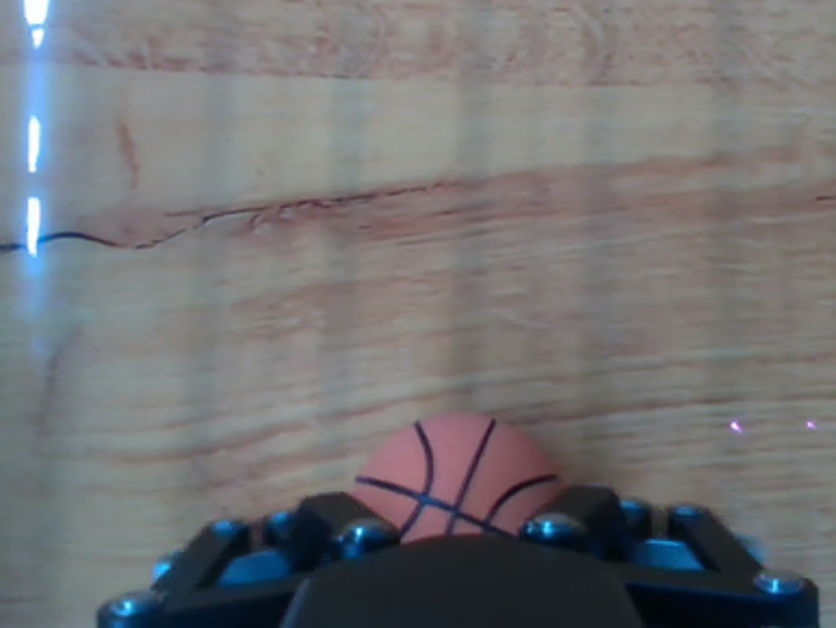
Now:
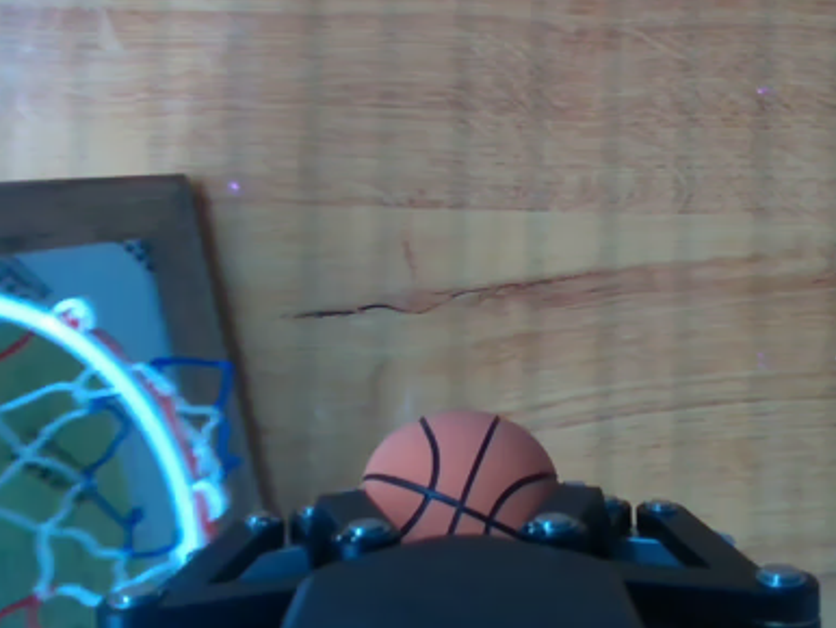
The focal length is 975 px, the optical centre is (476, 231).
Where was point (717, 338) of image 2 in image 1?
[657, 294]
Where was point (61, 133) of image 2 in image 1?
out of view
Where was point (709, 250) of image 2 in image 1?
[640, 145]
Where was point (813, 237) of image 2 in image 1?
[812, 126]
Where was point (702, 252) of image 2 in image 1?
[630, 149]
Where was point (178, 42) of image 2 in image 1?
out of view
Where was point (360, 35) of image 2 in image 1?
out of view
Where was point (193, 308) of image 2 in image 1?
out of view
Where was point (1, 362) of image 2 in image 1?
out of view
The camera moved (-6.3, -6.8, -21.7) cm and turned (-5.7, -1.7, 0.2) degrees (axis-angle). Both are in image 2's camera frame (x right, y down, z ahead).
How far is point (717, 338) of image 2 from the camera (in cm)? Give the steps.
Same point in image 1: (657, 294)
Lens distortion: small
Corrected for the turn = (657, 294) rotated by (5.7, 1.7, -0.2) degrees = (687, 196)
Disparity in y = 196 - 338 = -142 px
Pixels from centre = 196 - 231 = -35 px
Depth = (focal length * move down - pixels from centre * move ahead) / disparity = (975 * (-6.8) - (-35) * (-21.7)) / (-142) = (-6630 - 759.5) / (-142) = -7389.5 / (-142) = 52.0 cm
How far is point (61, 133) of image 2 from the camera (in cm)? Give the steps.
Same point in image 1: out of view, so can't triangulate
Depth: about 51.5 cm
